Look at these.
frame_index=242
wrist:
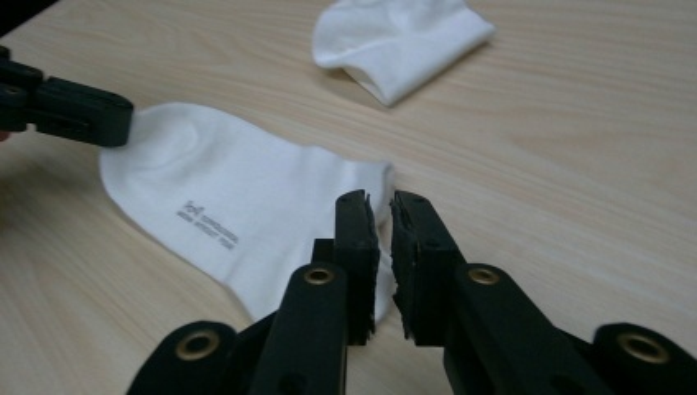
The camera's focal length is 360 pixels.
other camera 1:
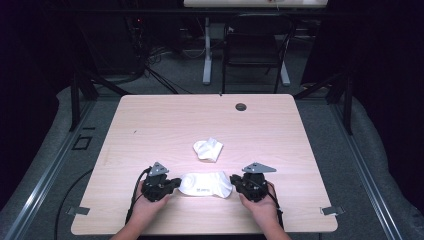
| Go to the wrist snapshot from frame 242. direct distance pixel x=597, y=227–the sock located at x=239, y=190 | 16 centimetres |
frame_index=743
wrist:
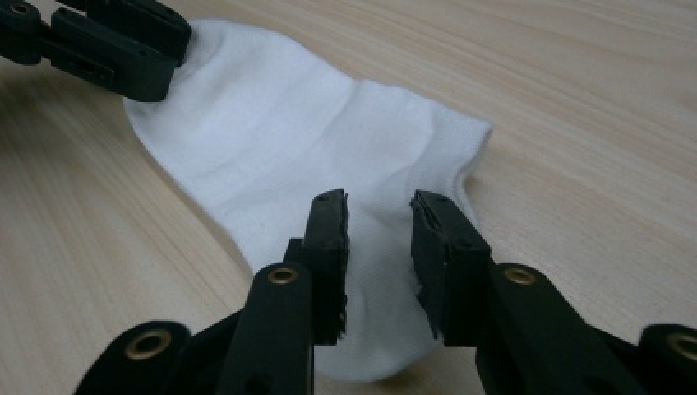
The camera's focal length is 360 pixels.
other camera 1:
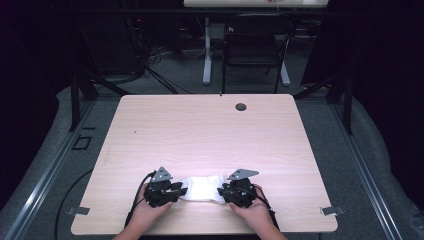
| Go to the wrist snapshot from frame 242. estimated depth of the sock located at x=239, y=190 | 19 centimetres |
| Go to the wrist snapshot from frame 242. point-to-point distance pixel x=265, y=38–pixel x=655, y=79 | 24 centimetres |
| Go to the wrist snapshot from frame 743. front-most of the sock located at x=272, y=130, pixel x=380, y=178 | pixel x=380, y=178 |
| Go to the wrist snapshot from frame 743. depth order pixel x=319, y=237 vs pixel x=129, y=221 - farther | pixel x=129, y=221 |
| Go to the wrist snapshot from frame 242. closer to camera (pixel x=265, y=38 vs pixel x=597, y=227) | pixel x=597, y=227 |
